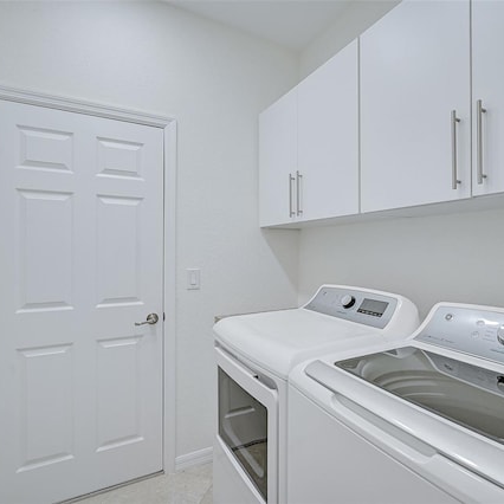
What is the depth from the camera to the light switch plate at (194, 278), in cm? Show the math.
Edges: (193, 268), (193, 290)
Real span parallel to the image plane: about 13.7 cm
Span in pixels = 290 - 268 = 22 px
Focal length: about 330 px
Distance = focal length * real span / span in pixels = 330 * 13.7 / 22 = 205.5 cm
